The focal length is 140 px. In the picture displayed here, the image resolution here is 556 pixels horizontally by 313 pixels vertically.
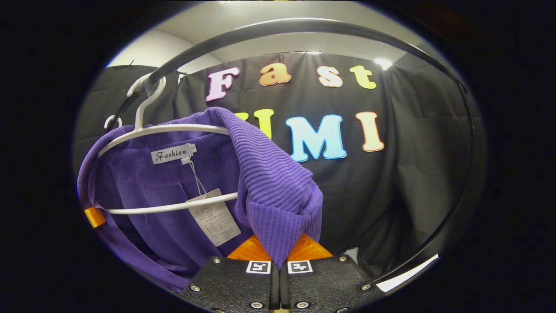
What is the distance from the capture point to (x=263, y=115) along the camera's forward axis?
90.9cm

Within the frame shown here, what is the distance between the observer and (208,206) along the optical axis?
148 mm

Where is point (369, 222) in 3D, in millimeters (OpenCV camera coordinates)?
(702, 544, 809)

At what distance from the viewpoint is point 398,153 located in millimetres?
718

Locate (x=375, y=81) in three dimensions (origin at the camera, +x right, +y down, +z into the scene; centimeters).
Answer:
(84.8, -77.7, 82.4)

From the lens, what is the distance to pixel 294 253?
0.083 meters

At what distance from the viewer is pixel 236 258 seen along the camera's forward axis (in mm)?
74

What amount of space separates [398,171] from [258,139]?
104.3 centimetres

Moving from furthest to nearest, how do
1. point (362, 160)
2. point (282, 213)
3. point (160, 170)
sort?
point (362, 160), point (160, 170), point (282, 213)

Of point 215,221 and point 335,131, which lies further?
point 335,131

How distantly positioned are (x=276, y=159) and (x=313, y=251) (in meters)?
0.090

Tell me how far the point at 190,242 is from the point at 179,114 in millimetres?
1184

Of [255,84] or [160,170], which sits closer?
[160,170]

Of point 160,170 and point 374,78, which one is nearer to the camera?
point 160,170

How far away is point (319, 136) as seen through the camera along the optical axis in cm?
84.5

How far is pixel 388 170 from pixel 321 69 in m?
1.013

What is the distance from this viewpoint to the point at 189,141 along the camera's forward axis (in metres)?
0.131

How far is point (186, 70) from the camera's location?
107.6cm

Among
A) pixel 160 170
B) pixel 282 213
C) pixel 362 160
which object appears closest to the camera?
pixel 282 213

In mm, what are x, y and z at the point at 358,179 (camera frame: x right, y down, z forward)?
(522, 147, 802)

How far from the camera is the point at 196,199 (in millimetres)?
138

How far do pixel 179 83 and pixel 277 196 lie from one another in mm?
1598

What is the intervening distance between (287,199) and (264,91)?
1.026 meters
